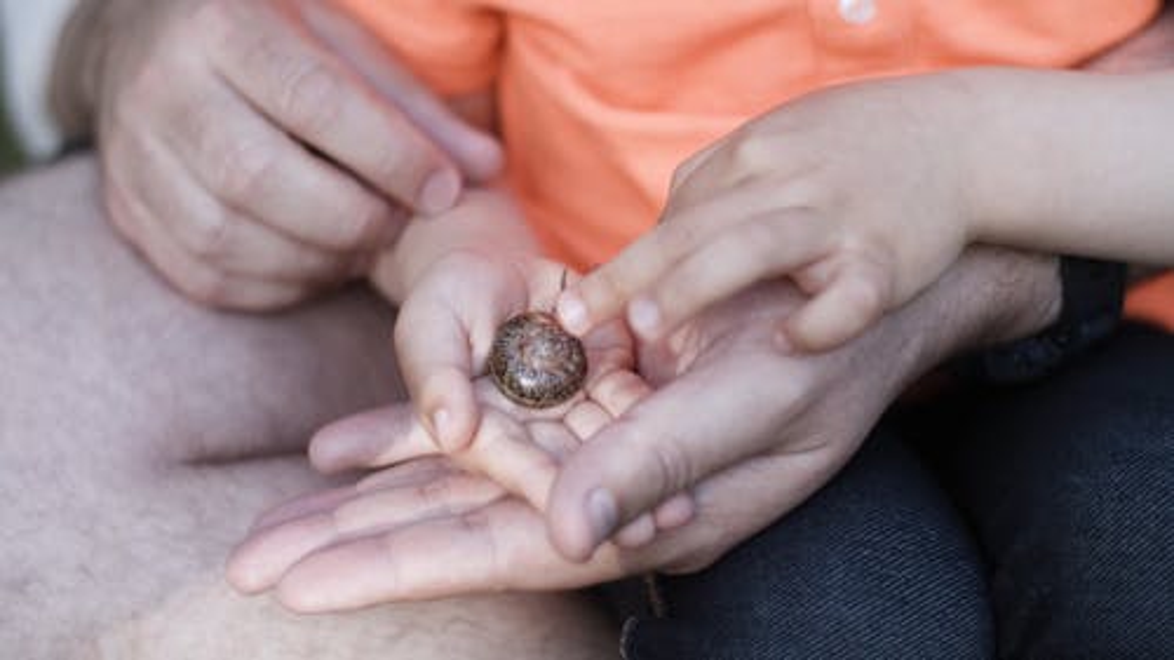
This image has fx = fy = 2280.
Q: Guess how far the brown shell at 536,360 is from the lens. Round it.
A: roughly 59 centimeters
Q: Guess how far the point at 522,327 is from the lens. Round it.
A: roughly 61 centimeters
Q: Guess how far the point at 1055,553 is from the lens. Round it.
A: roughly 60 centimeters
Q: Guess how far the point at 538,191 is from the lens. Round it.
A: roughly 73 centimeters
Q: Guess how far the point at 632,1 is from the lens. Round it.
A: roughly 65 centimeters
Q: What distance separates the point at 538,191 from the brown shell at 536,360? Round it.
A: roughly 15 centimeters
